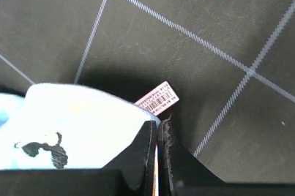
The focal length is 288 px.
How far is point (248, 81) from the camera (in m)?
0.167
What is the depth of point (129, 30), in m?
0.195
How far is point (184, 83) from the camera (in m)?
0.185
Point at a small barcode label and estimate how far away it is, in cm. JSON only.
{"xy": [158, 97], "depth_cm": 19.5}
